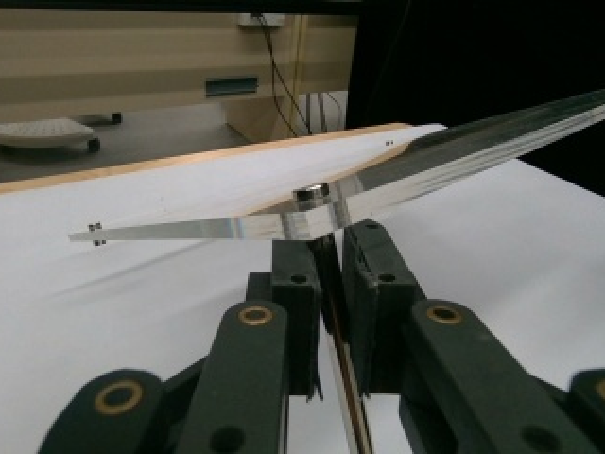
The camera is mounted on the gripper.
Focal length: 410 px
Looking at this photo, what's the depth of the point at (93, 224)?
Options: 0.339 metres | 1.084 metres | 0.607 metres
0.339 metres
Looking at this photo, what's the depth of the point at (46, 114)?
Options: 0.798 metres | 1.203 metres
1.203 metres
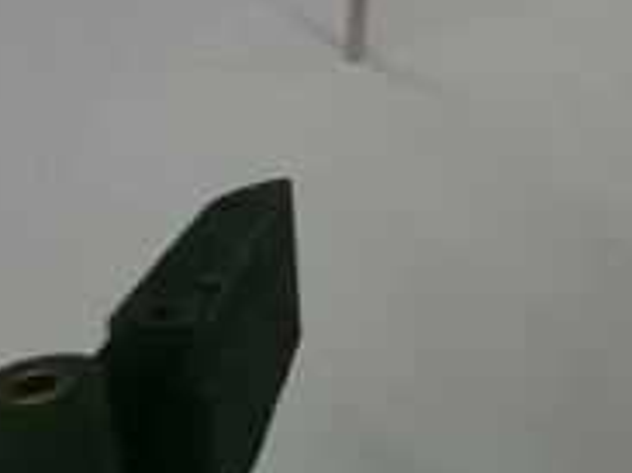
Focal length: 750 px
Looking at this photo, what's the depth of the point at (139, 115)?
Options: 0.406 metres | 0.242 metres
0.242 metres
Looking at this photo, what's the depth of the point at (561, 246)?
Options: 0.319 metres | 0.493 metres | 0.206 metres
0.206 metres
